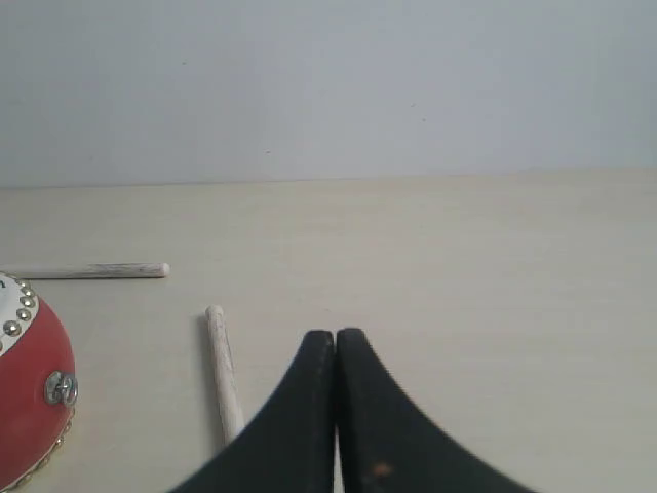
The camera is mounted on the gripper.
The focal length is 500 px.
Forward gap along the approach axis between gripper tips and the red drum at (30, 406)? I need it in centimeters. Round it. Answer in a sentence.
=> The remaining forward travel before the fingers are even with the red drum at (30, 406) is 14 cm.
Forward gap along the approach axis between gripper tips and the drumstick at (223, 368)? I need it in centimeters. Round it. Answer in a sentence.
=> The remaining forward travel before the fingers are even with the drumstick at (223, 368) is 23 cm.
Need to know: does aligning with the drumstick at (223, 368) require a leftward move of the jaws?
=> Yes
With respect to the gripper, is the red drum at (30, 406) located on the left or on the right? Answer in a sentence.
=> To bring the tool in line with the red drum at (30, 406), nudge it left.
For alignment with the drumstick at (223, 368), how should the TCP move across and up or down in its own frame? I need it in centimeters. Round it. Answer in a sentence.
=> In the end effector's frame, pointing the fingers straight at the drumstick at (223, 368) calls for a shift of 8 cm to the left and 16 cm down.
